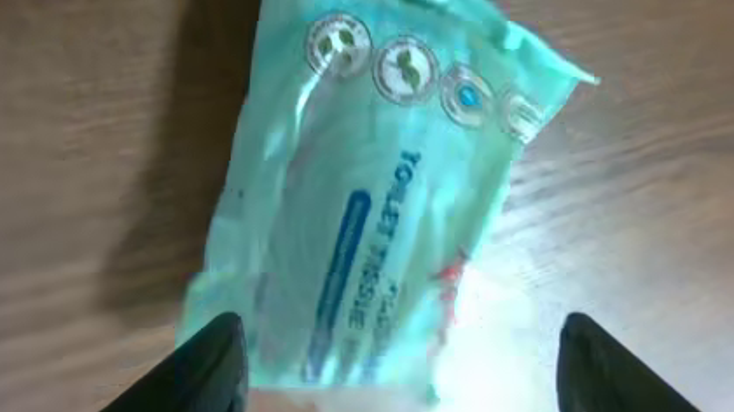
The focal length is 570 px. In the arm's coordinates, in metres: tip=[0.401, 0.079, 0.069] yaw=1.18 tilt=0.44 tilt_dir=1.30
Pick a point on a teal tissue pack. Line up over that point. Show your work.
Teal tissue pack: at (373, 201)
Going straight down, the gripper lands at: (328, 246)
Offset right in the image ≈ 0.010 m
Offset up in the image ≈ 0.010 m
Image right, in the arm's axes = (cos(yaw), sin(yaw)) = (cos(1.18), sin(1.18)) = (0.381, 0.925)
Image up, in the arm's axes = (-sin(yaw), cos(yaw)) = (-0.925, 0.381)
Move = offset right × image right + offset up × image up = 0.010 × (0.381, 0.925) + 0.010 × (-0.925, 0.381) = (-0.005, 0.013) m
Goal = tip + move = (0.401, 0.079) + (-0.005, 0.013) = (0.396, 0.092) m
Length of the move = √((-0.005)² + 0.013²) = 0.014 m
Lined up before moving (within 0.02 m)? 0.014 < 0.02, so yes
